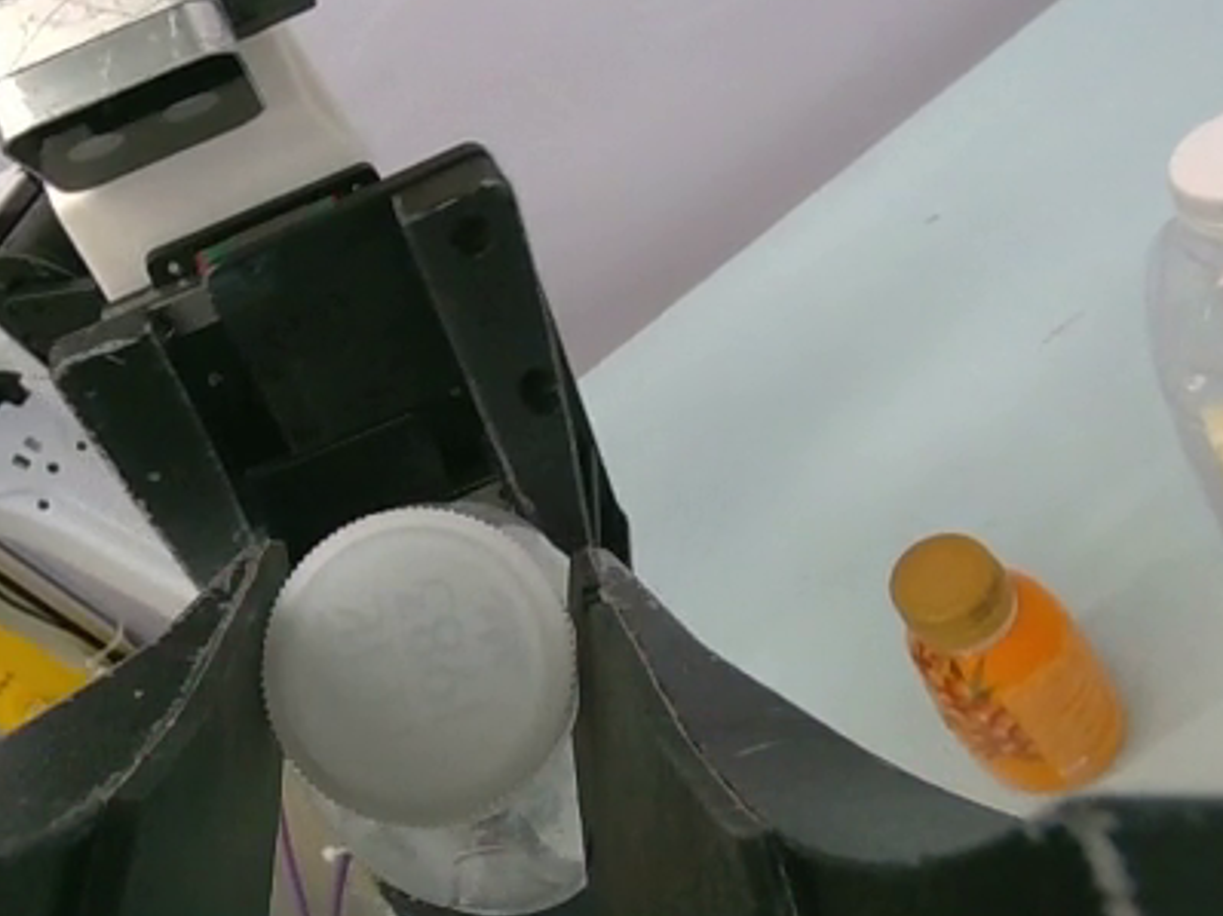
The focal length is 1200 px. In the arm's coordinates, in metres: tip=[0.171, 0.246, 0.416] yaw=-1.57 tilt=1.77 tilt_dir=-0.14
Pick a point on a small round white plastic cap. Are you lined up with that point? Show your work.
Small round white plastic cap: at (418, 638)
Going straight down, the gripper lands: below the image
Offset right in the image ~ 0.008 m
Offset up in the image ~ -0.027 m, ignoring height (the point only appears above the landing spot because of the viewpoint)
Image right, in the arm's axes = (cos(yaw), sin(yaw)) = (cos(-1.57), sin(-1.57)) = (0.001, -1.000)
Image up, in the arm's axes = (-sin(yaw), cos(yaw)) = (1.000, 0.001)
Move = offset right * image right + offset up * image up = 0.008 * (0.001, -1.000) + (-0.027) * (1.000, 0.001) = (-0.027, -0.008) m
Target = tip + move = (0.171, 0.246) + (-0.027, -0.008) = (0.144, 0.238) m
Length of the move = sqrt((-0.027)**2 + (-0.008)**2) = 0.028 m
Lined up (within 0.02 m)? 0.028 >= 0.02, so no
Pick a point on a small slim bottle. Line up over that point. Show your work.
Small slim bottle: at (1025, 693)
Going straight down, the gripper lands: below the image
Offset right in the image ~ 0.032 m
Offset up in the image ~ 0.183 m
Image right, in the arm's axes = (cos(yaw), sin(yaw)) = (cos(-1.57), sin(-1.57)) = (0.001, -1.000)
Image up, in the arm's axes = (-sin(yaw), cos(yaw)) = (1.000, 0.001)
Move = offset right * image right + offset up * image up = 0.032 * (0.001, -1.000) + 0.183 * (1.000, 0.001) = (0.183, -0.032) m
Target = tip + move = (0.171, 0.246) + (0.183, -0.032) = (0.354, 0.214) m
Length of the move = sqrt(0.183**2 + (-0.032)**2) = 0.186 m
Lined up to begin with (within 0.02 m)? 0.186 >= 0.02, so no
